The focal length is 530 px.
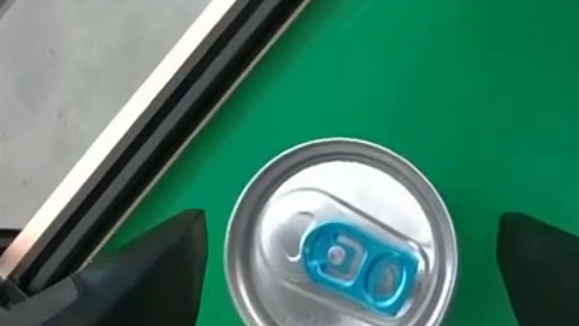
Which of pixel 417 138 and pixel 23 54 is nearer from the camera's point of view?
pixel 417 138

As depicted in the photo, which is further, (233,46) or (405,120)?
(233,46)

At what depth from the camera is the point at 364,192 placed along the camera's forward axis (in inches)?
4.37

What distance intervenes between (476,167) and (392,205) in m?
0.13

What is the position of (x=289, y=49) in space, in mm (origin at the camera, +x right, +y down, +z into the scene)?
(0, -57, 265)

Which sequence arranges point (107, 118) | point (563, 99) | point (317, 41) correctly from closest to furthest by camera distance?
point (563, 99)
point (317, 41)
point (107, 118)

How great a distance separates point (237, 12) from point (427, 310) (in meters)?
0.20

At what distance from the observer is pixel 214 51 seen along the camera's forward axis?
0.879ft

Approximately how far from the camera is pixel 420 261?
0.11m

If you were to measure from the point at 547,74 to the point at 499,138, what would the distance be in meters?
0.04

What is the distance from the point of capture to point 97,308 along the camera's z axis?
6.6 cm

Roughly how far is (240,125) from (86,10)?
120.3 centimetres

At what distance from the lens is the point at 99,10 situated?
1.30 m

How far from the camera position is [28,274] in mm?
271

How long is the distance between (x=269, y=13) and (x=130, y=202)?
0.391 ft

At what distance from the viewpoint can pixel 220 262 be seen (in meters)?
0.26

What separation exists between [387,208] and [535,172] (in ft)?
0.46

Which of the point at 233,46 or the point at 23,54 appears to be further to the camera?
the point at 23,54

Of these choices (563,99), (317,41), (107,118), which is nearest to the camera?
(563,99)

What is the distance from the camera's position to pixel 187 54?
0.27 metres

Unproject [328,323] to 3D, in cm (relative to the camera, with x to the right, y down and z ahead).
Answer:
(0.8, 3.3, 10.9)

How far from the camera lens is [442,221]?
0.11 meters

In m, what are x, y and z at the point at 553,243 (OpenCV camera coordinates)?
(0.044, 0.013, 0.088)
